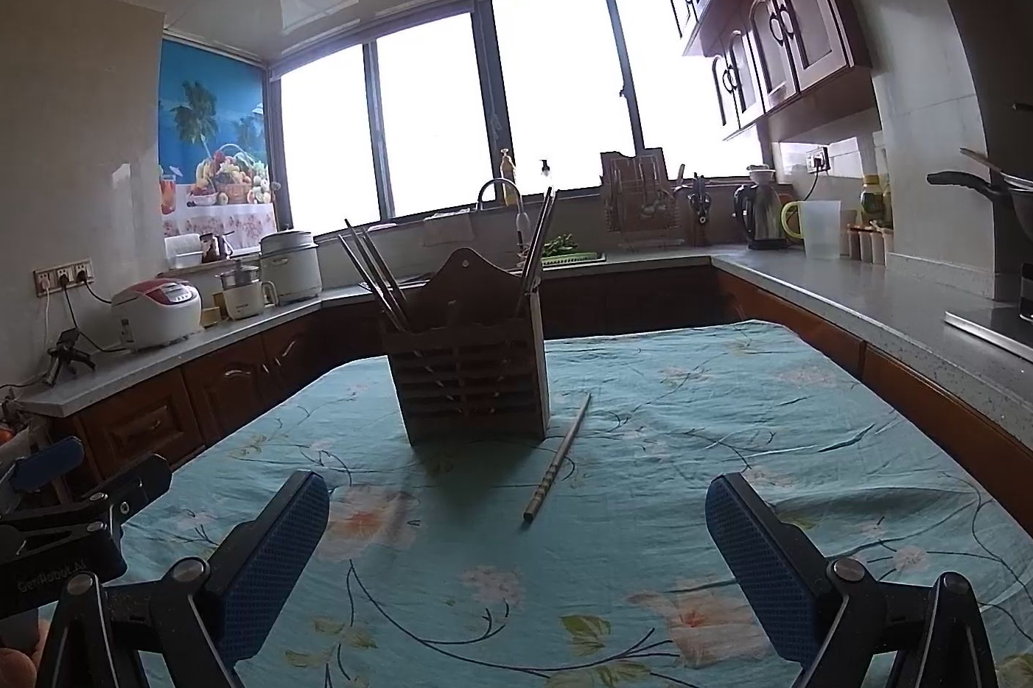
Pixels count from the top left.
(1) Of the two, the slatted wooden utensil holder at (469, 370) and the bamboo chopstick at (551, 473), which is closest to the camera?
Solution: the bamboo chopstick
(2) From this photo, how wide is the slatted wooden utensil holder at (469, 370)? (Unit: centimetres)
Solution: Something like 15.2 centimetres.
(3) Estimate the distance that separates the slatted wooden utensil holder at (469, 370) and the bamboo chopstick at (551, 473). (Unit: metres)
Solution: Approximately 0.127 metres.
